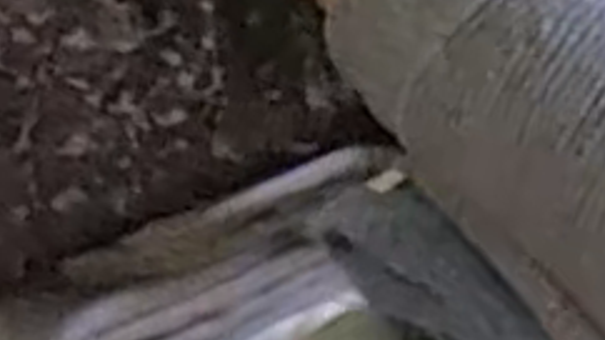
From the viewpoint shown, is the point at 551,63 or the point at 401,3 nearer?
the point at 551,63

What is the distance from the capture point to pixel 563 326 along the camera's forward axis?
573 mm

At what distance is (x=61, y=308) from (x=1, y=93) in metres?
0.113

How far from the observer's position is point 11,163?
2.502 feet

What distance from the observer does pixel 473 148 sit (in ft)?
1.797

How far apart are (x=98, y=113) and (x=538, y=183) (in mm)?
313

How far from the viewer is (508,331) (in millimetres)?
596

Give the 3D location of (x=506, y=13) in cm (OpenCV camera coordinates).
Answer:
(7.1, -5.4, 55.2)

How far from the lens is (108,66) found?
2.712 ft

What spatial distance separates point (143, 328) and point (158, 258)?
36 mm

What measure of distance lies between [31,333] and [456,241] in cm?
28.0

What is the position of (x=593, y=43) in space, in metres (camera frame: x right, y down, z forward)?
(0.097, -0.042, 0.527)

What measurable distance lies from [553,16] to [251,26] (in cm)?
32.5

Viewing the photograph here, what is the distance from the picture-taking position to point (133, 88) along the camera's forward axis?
0.808 meters

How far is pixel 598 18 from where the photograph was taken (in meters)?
0.533

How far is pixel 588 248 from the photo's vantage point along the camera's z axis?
1.667 feet

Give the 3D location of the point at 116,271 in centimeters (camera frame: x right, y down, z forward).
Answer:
(-9.4, 5.1, 81.8)

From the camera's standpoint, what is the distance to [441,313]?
0.615 metres

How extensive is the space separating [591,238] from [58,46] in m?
0.400
